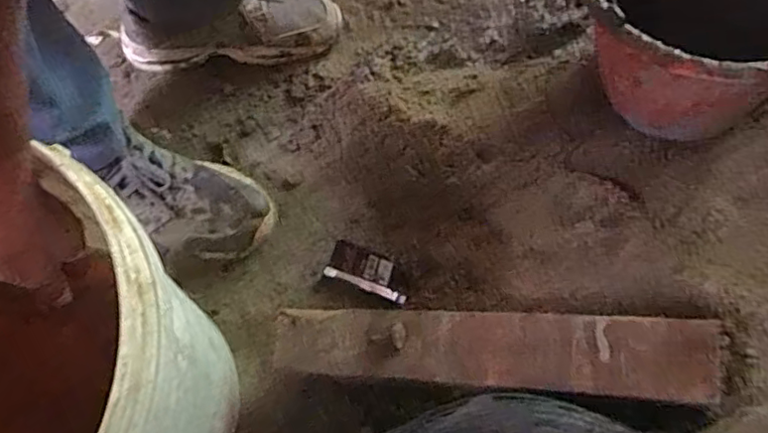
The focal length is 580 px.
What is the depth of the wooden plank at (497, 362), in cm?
48.7
